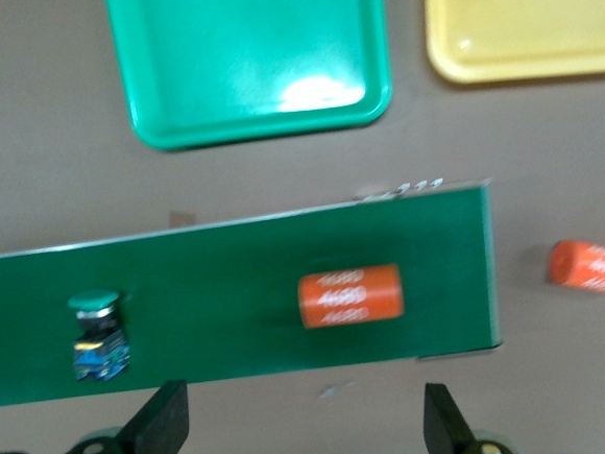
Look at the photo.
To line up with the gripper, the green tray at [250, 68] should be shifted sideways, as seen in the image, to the right.
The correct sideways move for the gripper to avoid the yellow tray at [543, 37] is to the left.
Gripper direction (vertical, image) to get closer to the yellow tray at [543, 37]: up.
